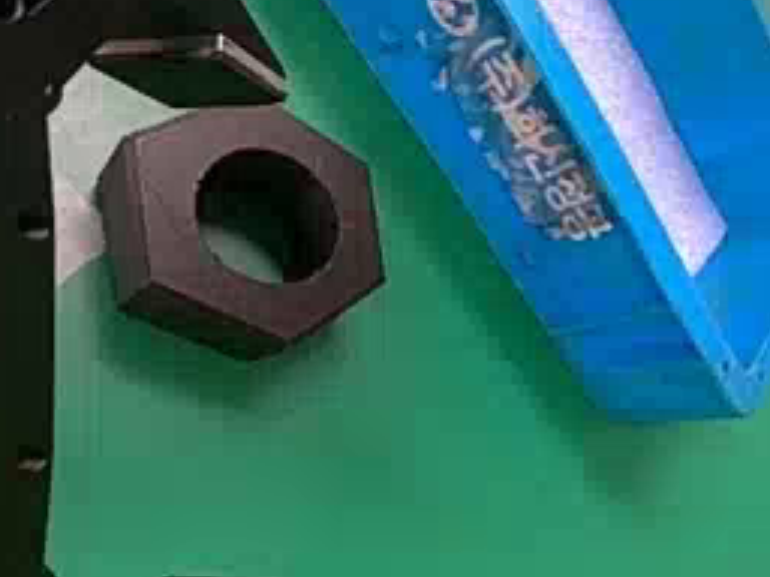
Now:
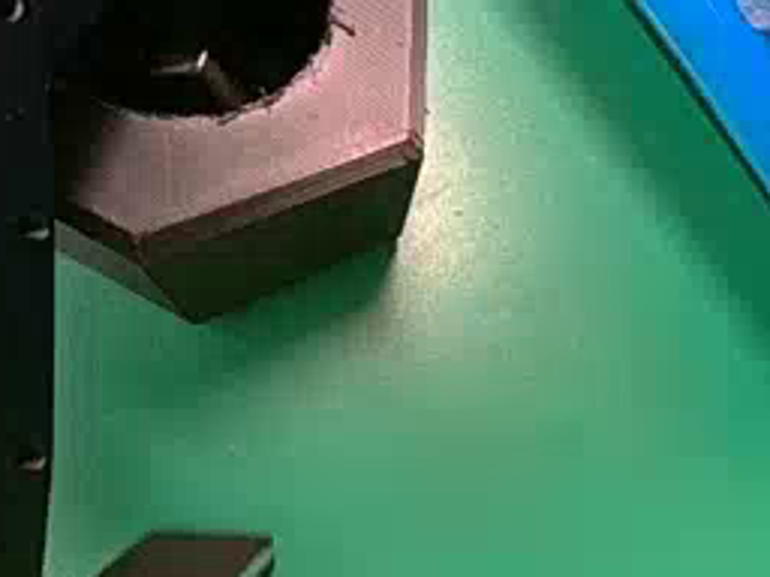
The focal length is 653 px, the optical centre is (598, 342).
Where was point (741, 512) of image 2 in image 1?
[481, 437]
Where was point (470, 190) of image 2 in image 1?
hidden
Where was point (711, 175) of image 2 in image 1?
[465, 245]
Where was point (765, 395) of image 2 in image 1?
[495, 373]
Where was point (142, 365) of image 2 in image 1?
[152, 372]
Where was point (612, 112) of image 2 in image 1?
[408, 208]
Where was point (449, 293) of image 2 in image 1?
hidden
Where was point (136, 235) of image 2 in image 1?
[218, 322]
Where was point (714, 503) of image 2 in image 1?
[467, 433]
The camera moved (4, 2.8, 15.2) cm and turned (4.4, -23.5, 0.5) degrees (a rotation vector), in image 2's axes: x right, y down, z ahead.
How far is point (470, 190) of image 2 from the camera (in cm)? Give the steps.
Same point in image 1: hidden, so can't triangulate
Estimated depth ≈ 17.6 cm
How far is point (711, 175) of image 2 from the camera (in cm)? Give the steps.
Same point in image 1: (465, 245)
Lens distortion: small
Without the rotation = (465, 245) rotated by (-4.4, 23.5, -0.5) degrees = (736, 296)
Parallax in y = 296 - 175 = 121 px
Pixels from centre = 296 - 342 = -46 px
Depth = (focal length · move down - pixels from centre · move ahead) / parallax = (653 · 2.8 - (-46) · 15.2) / 121 = (1828.4 - (-699.2)) / 121 = 2527.6 / 121 = 20.9 cm
